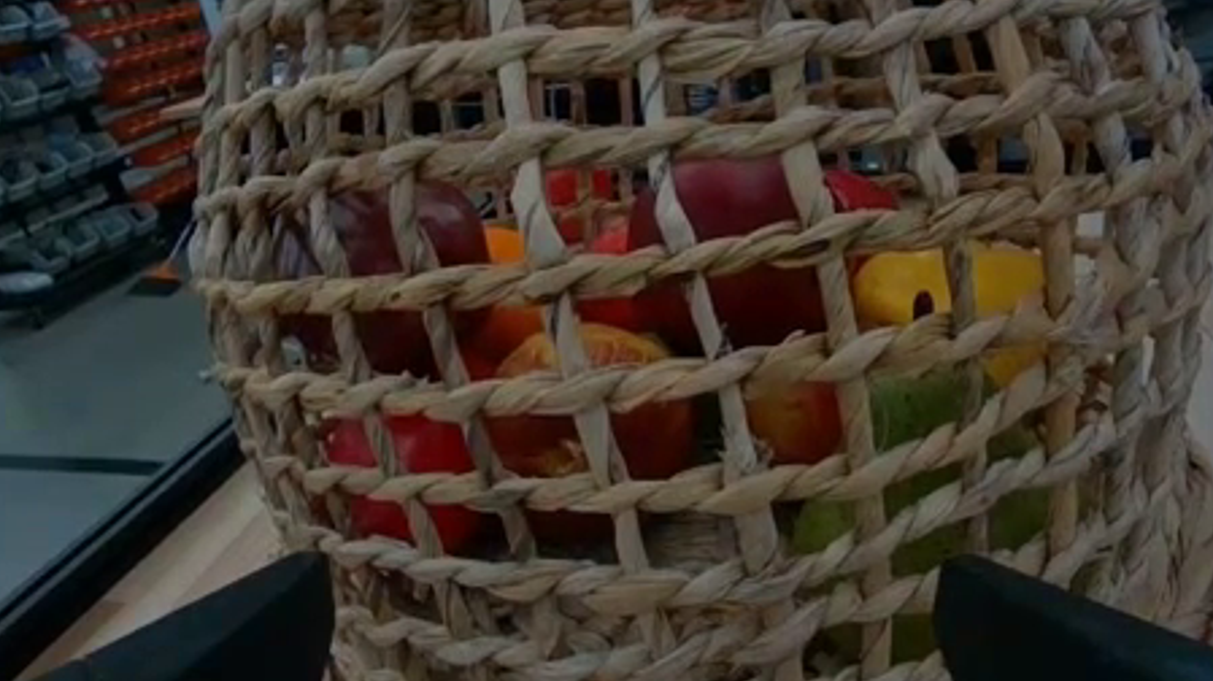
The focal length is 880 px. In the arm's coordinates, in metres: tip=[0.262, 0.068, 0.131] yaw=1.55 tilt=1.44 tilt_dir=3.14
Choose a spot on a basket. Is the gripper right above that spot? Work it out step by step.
Basket: pixel (703, 417)
Where the gripper would land: below the picture
Error right in the picture: about 0.016 m
Error up in the picture: about 0.081 m
Picture right, in the arm's axes = (cos(yaw), sin(yaw)) = (cos(1.55), sin(1.55)) = (0.021, 1.000)
Picture up, in the arm's axes = (-sin(yaw), cos(yaw)) = (-1.000, 0.021)
Move = error right * picture right + error up * picture up = 0.016 * (0.021, 1.000) + 0.081 * (-1.000, 0.021) = (-0.081, 0.018) m
New position = tip + move = (0.262, 0.068) + (-0.081, 0.018) = (0.181, 0.086) m
Distance to move = sqrt((-0.081)^2 + 0.018^2) = 0.083 m
Lined up (within 0.02 m)? 0.083 >= 0.02, so no
